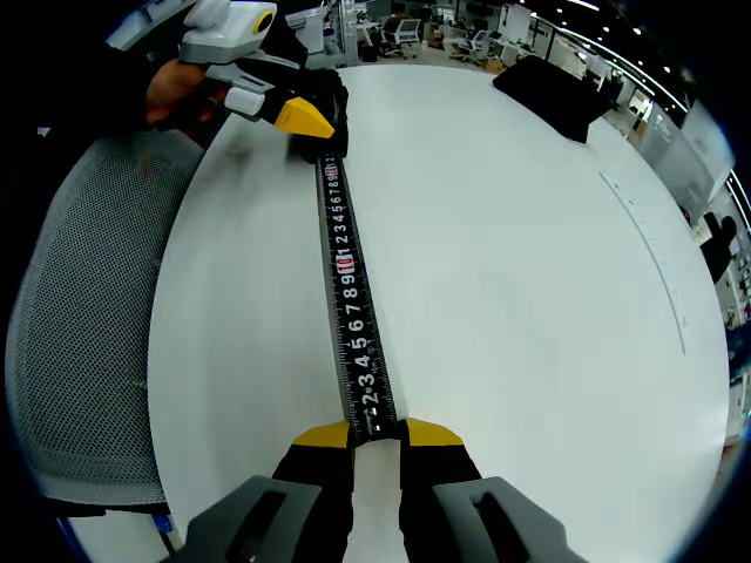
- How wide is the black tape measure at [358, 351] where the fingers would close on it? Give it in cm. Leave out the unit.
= 2.3
